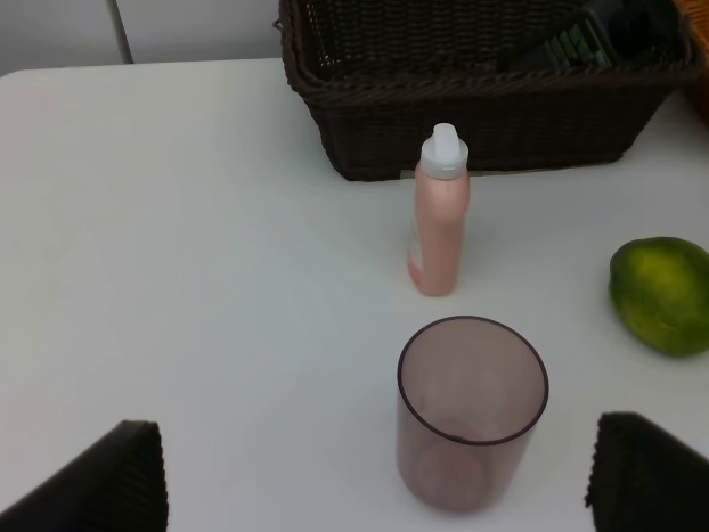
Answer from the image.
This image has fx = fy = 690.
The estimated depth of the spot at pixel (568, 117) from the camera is 50 centimeters.
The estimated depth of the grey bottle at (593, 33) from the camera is 48 centimeters.
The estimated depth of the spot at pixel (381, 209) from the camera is 53 centimeters.
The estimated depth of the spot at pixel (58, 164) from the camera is 56 centimeters.
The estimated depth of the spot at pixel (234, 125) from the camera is 59 centimeters.
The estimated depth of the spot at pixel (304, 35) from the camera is 54 centimeters.
